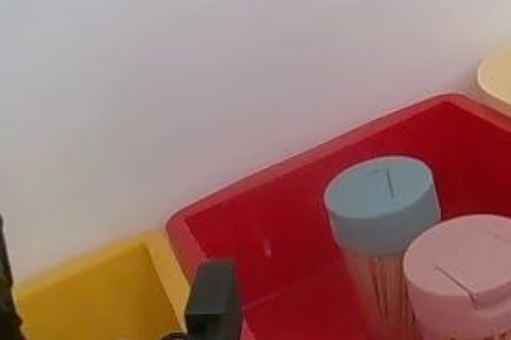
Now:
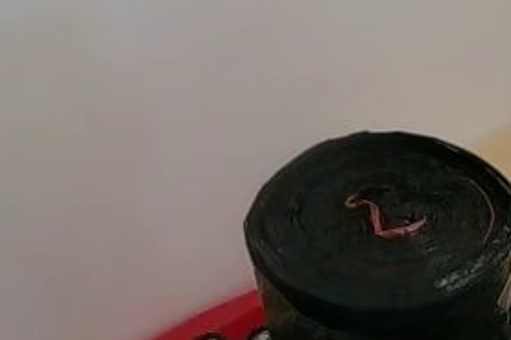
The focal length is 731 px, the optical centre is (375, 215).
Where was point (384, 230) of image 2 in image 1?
moved
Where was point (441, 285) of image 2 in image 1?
moved
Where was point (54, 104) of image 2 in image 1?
out of view
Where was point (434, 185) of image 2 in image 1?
moved
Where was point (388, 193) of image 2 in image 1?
moved
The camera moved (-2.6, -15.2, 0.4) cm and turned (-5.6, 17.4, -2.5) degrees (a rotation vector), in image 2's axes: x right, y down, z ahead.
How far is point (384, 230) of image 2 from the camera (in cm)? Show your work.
Match in image 1: it moved, so can't triangulate
Depth by eye ≈ 12.6 cm
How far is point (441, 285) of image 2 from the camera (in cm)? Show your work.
Match in image 1: it moved, so can't triangulate
Depth by eye ≈ 11.5 cm
